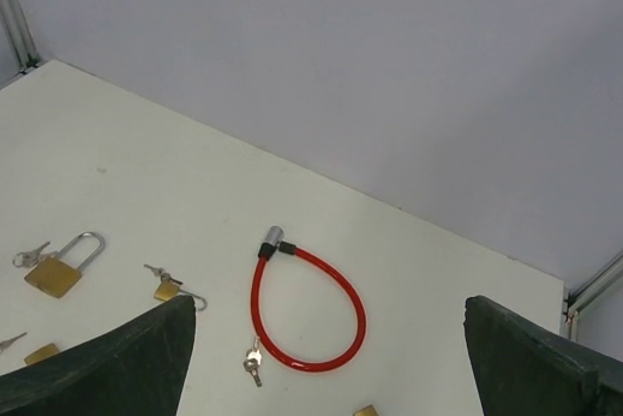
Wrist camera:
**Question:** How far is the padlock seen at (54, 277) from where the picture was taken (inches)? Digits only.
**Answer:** 25.6

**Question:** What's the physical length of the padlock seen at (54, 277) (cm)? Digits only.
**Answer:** 11.8

